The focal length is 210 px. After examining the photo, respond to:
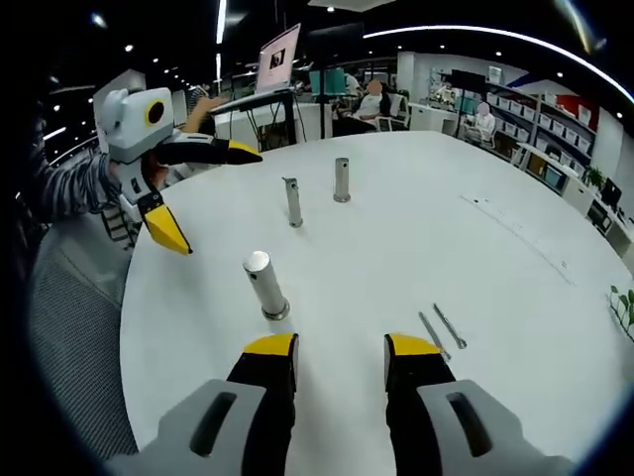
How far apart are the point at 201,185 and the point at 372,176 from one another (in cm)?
36.7

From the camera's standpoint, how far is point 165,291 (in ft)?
0.60

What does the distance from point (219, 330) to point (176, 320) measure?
0.182 ft

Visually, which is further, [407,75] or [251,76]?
[407,75]

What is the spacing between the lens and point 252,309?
0.17 meters

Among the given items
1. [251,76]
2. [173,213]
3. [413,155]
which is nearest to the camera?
[173,213]

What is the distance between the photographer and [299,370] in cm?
13.5

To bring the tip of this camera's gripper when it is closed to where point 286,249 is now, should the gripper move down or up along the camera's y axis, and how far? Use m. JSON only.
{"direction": "up", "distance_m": 0.054}

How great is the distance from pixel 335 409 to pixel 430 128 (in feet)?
11.57

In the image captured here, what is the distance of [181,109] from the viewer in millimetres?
3320

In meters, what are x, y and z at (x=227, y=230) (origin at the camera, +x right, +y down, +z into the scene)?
(-0.141, -0.016, 0.265)

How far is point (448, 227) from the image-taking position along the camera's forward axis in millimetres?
260

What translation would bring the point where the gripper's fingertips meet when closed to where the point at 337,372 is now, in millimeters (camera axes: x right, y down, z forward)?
(2, 34, 9)

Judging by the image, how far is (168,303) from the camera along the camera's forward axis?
17.2cm

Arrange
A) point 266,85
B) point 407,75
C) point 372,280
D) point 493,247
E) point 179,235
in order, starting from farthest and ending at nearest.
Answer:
point 407,75 > point 266,85 > point 493,247 > point 372,280 > point 179,235

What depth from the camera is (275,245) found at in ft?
0.79

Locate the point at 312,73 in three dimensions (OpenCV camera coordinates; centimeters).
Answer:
(-15.3, -149.6, 141.8)

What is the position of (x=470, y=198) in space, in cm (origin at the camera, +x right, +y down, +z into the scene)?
(26.5, -8.2, 32.7)

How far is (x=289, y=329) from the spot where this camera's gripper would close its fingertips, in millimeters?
53

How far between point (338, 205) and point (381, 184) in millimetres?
107

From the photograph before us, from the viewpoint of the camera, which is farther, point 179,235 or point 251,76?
point 251,76

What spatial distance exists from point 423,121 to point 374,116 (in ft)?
4.05

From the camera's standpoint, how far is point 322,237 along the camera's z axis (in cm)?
24.9

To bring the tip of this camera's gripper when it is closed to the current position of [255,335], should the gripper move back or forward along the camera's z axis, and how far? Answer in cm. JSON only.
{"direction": "forward", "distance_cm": 3.1}

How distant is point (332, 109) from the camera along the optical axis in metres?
1.92

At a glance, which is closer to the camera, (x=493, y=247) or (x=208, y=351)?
(x=208, y=351)

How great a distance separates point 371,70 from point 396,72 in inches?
27.20
